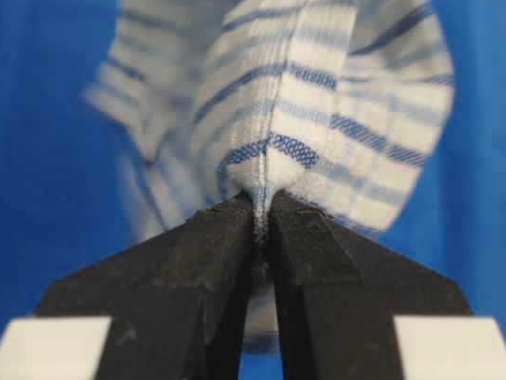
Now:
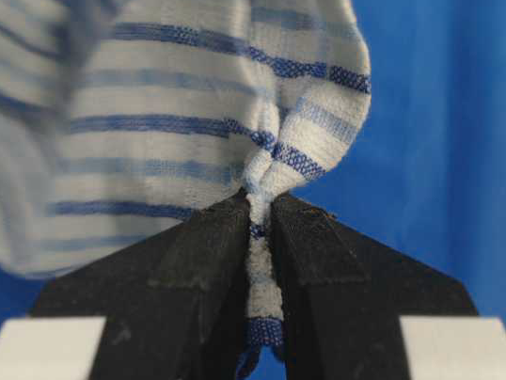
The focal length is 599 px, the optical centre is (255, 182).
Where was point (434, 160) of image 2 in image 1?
[435, 237]
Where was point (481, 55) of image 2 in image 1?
[468, 152]
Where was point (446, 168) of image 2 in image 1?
[445, 243]
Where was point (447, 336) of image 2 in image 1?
moved
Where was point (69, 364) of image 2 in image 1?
on the gripper
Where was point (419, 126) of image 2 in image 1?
[422, 210]
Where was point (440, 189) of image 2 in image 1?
[442, 260]
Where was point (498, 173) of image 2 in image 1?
[489, 245]
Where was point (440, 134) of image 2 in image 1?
[439, 215]
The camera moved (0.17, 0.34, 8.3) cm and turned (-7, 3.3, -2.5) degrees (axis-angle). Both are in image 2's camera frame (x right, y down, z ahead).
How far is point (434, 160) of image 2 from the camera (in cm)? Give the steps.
Match in image 1: (435, 237)
Lens distortion: small
Without the rotation = (435, 237) rotated by (7, -3.3, 2.5) degrees = (396, 170)
Disparity in x = 396 - 434 = -38 px
Pixels from centre = 396 - 255 = 141 px
Depth = (focal length * move right - pixels from centre * move ahead) / disparity = (599 * 0.17 - 141 * 8.3) / (-38) = (101.83 - 1170.3) / (-38) = -1068.47 / (-38) = 28.1 cm
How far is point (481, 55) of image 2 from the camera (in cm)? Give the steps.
Match in image 1: (468, 152)
Lens distortion: small
Without the rotation = (468, 152) rotated by (7, -3.3, 2.5) degrees = (435, 88)
Disparity in x = 435 - 481 = -46 px
Pixels from centre = 435 - 255 = 180 px
Depth = (focal length * move right - pixels from centre * move ahead) / disparity = (599 * 0.17 - 180 * 8.3) / (-46) = (101.83 - 1494) / (-46) = -1392.17 / (-46) = 30.3 cm
